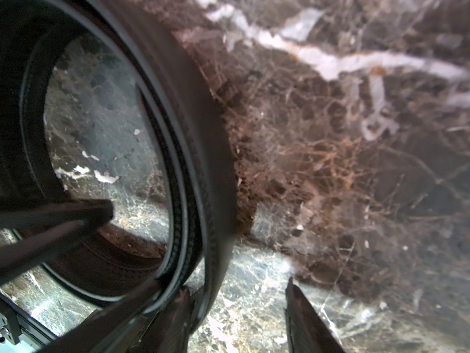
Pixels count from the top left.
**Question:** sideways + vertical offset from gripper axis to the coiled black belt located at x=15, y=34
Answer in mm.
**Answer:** The sideways and vertical offset from the gripper's axis to the coiled black belt located at x=15, y=34 is 112 mm to the left and 105 mm up.

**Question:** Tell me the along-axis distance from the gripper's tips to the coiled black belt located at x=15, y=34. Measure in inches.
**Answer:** The coiled black belt located at x=15, y=34 is 2.2 in ahead.

